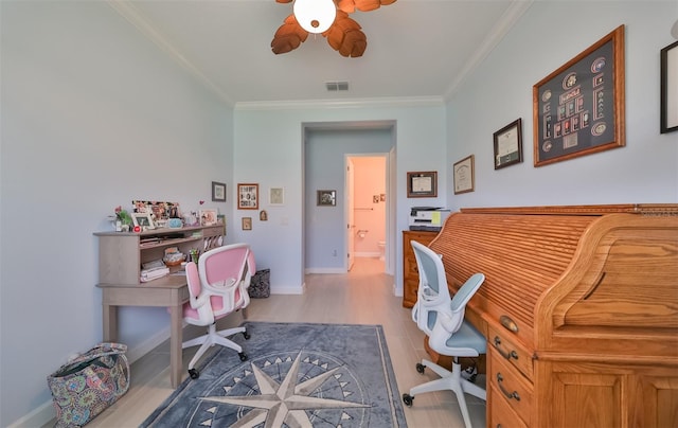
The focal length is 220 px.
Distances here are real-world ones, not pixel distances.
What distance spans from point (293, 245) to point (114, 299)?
1.94m

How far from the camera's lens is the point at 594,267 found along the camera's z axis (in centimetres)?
78

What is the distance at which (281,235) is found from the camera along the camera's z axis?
327cm

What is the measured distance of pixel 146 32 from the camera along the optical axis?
1.89 metres

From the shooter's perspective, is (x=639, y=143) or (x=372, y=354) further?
(x=372, y=354)

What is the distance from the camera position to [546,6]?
145 cm

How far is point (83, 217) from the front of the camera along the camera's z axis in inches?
58.3

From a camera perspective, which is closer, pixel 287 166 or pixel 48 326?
pixel 48 326

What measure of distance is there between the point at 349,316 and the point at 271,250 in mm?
1481

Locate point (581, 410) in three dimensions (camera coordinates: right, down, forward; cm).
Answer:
(86, 70, 78)

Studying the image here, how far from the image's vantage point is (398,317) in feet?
8.34

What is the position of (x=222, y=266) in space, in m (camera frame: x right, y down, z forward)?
(-0.91, 0.41, 1.72)

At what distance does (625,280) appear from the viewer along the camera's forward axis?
772mm

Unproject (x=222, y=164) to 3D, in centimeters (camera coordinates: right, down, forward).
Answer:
(-158, -67, 300)

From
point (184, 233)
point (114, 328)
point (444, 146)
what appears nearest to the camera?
point (114, 328)

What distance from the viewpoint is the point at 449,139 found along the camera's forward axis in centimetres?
295

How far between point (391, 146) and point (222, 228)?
3143mm

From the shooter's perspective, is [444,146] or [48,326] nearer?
[48,326]

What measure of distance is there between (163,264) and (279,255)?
1.52 meters

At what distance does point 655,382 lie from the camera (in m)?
0.75

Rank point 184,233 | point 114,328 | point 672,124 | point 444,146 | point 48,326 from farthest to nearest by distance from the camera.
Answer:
point 444,146 > point 184,233 > point 114,328 > point 48,326 > point 672,124

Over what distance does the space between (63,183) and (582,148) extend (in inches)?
121

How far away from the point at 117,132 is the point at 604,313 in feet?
9.64
